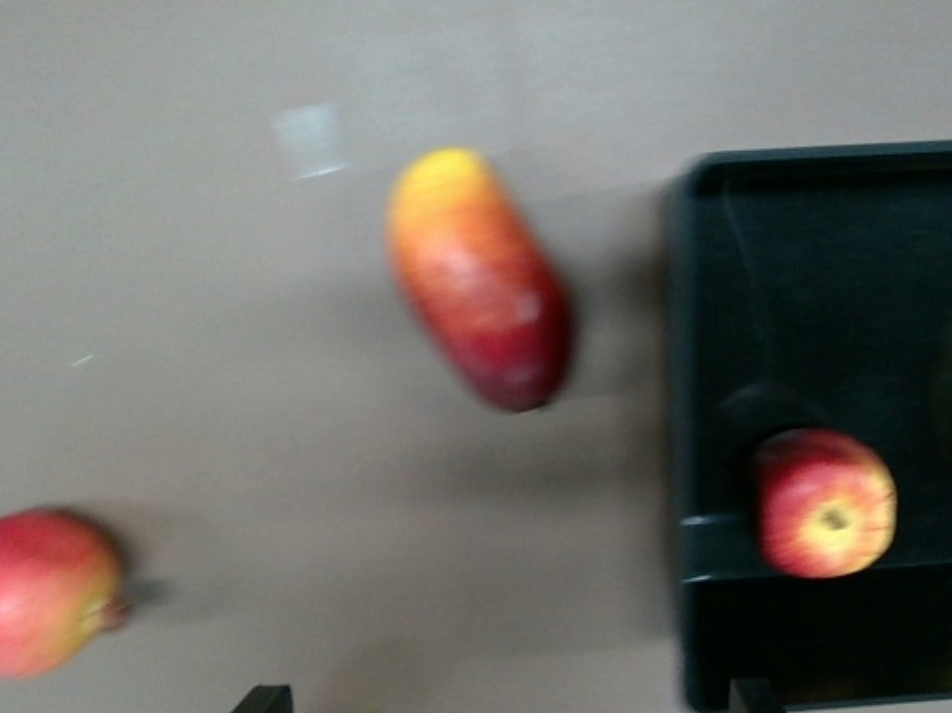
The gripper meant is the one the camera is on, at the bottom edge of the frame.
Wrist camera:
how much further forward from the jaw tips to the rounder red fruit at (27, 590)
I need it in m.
0.173
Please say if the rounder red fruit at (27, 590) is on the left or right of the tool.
left
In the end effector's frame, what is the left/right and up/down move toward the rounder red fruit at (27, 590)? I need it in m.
left by 0.239 and down by 0.032
